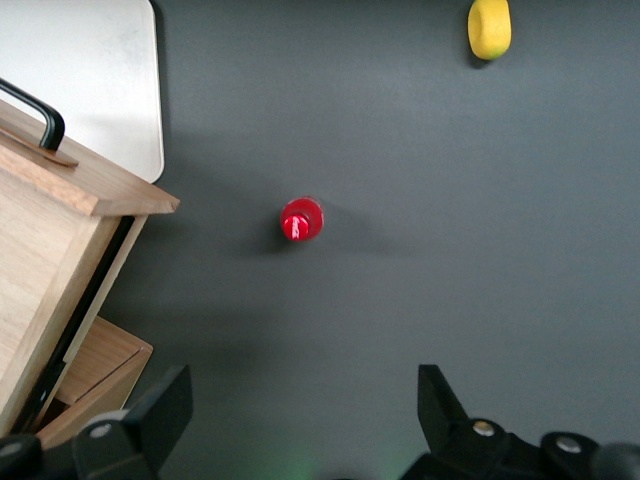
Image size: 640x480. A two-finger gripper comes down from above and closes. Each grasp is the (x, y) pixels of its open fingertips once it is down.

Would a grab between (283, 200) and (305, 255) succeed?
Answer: Yes

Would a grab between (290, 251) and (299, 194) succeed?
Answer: Yes

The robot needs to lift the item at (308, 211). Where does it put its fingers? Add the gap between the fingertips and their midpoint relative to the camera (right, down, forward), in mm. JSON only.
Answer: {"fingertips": [[264, 222], [335, 221]], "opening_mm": 78, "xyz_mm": [-27, -21, 425]}

